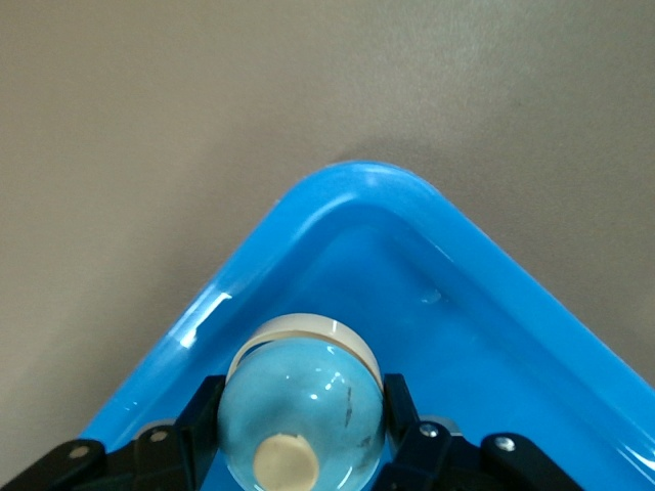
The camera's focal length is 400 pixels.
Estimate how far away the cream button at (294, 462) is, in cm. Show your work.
Actual size: about 1.9 cm
Opposite edges: (254, 462), (318, 462)
Size in pixels = 318 - 254 = 64 px
Depth = focal length * actual size / size in pixels = 400 * 1.9 / 64 = 11.9 cm
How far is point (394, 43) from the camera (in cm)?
15.7
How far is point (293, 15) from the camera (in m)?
0.159
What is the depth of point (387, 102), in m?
0.161
